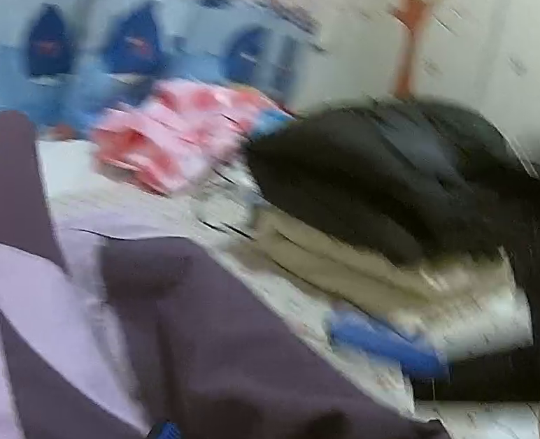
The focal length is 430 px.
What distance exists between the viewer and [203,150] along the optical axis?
913 millimetres

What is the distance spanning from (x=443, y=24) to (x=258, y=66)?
645mm

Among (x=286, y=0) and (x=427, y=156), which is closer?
(x=427, y=156)

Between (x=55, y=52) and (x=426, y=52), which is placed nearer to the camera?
(x=55, y=52)

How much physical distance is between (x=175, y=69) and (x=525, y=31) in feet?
3.434

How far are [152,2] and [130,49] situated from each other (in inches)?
5.46

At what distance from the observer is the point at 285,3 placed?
4.422ft

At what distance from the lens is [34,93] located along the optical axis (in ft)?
3.245

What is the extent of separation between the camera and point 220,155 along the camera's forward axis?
3.090 ft

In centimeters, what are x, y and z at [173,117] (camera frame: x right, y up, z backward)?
(-21.7, 23.9, -95.7)

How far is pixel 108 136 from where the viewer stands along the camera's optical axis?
0.866 meters

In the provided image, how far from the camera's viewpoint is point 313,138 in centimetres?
52.7

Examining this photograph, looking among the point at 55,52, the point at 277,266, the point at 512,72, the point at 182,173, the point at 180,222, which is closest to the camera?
the point at 277,266

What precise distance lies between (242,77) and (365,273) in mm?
1010

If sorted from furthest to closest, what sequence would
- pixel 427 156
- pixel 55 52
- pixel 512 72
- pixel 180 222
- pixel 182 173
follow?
pixel 512 72, pixel 55 52, pixel 182 173, pixel 180 222, pixel 427 156

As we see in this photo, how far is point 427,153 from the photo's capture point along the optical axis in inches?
19.13

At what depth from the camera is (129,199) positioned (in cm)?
77.3

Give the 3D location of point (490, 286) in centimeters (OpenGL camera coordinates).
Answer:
(31.6, -8.4, -56.2)

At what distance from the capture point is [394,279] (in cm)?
49.3

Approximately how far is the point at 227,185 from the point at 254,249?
0.270 m

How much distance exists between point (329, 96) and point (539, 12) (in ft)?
2.909

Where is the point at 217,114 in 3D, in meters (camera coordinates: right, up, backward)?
(-0.124, 0.250, -1.002)
